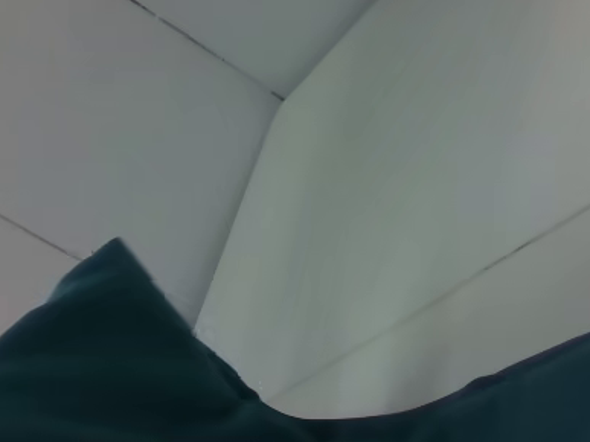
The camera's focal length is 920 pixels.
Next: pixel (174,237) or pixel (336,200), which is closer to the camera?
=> That would be pixel (336,200).
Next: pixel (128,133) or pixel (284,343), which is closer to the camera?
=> That would be pixel (284,343).
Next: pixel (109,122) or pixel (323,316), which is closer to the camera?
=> That would be pixel (323,316).
